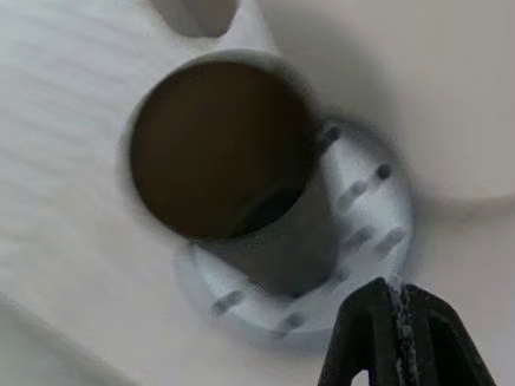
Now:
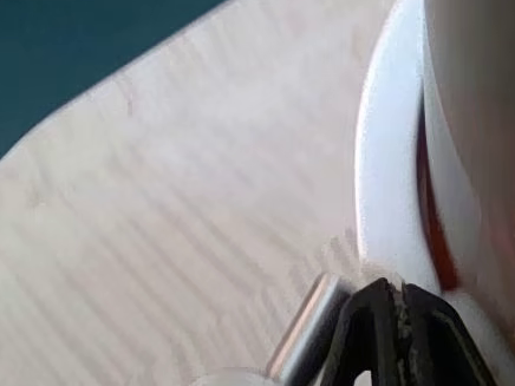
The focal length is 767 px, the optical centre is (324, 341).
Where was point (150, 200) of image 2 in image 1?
[27, 18]
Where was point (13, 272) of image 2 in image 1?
out of view
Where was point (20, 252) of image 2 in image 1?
out of view
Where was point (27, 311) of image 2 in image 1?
out of view
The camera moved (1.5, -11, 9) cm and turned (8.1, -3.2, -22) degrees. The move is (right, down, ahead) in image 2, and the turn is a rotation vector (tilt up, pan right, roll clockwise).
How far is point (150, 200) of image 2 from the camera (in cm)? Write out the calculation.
In image 1: (27, 18)
Lens distortion: small
Without the rotation = (27, 18) rotated by (-8.1, 3.2, 22) degrees = (201, 68)
Shift in y = 68 − 200 = -132 px
Pixels from centre = 68 − 341 = -273 px
Depth = (focal length × move down − pixels from centre × move ahead) / shift = (767 × (-11) − (-273) × 9) / (-132) = (-8437 − (-2457)) / (-132) = -5980 / (-132) = 45.3 cm
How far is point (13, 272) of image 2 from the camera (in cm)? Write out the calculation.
In image 1: out of view, so can't triangulate
Depth by eye ≈ 44.5 cm
